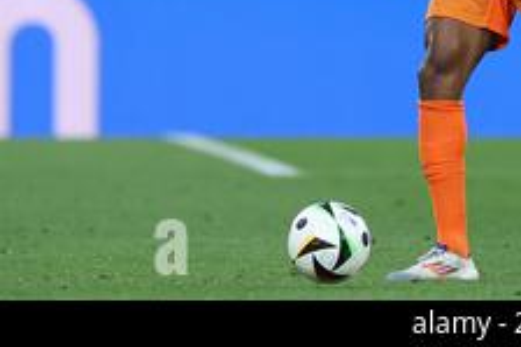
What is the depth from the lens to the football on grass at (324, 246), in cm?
821.9
